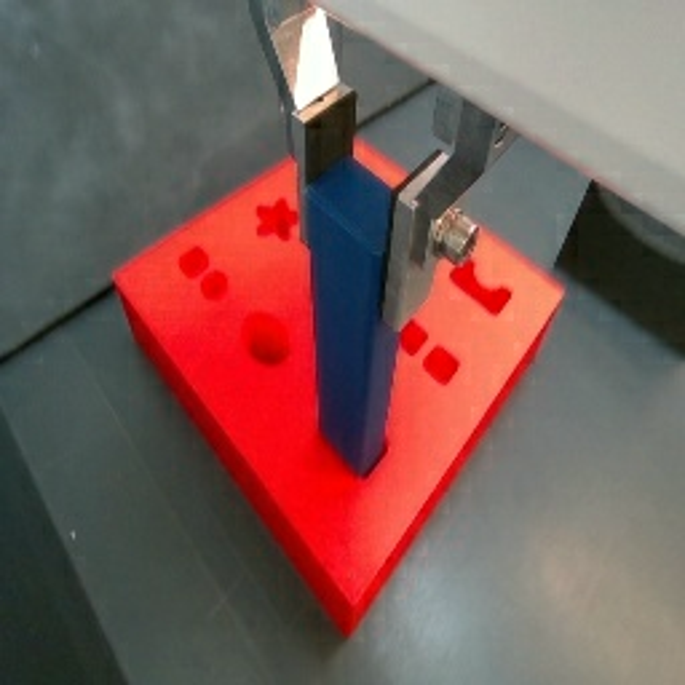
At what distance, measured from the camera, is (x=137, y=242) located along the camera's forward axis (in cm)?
35.8

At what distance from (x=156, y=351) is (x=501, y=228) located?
32.6cm

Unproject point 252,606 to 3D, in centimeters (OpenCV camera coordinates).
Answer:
(-4.6, 11.0, 23.5)

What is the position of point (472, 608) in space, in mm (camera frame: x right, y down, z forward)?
(79, 113, 238)

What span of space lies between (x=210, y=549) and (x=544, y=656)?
0.194 meters

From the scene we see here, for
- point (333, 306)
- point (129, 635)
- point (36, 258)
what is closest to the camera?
point (333, 306)

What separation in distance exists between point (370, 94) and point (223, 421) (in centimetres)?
37.8

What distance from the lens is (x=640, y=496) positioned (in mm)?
277

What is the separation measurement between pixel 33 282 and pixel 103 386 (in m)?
0.086

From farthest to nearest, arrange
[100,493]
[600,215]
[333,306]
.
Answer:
[600,215] → [100,493] → [333,306]

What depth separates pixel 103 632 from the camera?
22.4 cm

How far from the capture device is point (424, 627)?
23.3 centimetres

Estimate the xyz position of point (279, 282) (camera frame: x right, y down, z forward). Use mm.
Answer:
(-38, -33, 292)

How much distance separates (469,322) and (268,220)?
0.533ft

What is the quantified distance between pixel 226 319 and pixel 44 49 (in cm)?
22.3

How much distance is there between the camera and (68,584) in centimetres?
23.2

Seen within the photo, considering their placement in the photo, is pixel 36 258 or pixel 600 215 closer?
pixel 36 258

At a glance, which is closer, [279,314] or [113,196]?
[279,314]

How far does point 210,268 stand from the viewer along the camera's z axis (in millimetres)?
295

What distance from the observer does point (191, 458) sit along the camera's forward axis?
0.912 feet

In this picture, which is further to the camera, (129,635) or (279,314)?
(279,314)

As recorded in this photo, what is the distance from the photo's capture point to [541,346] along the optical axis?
339mm

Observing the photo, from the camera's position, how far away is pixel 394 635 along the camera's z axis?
231mm
